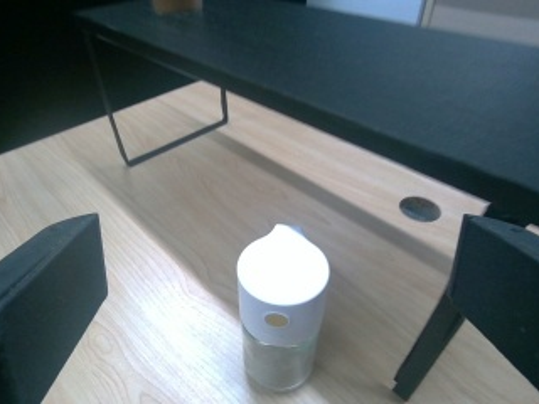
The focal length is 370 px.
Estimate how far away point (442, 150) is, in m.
0.207
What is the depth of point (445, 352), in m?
0.370
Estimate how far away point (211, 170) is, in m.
0.656
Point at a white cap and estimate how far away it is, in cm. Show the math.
Position in the image: (282, 265)
Endpoints: (283, 226), (283, 344)
Apparent size = 344 - 226 = 118 px
Physical size ~ 9.4 cm
Depth = focal length * physical size / apparent size = 370 * 9.4 / 118 = 29.5 cm
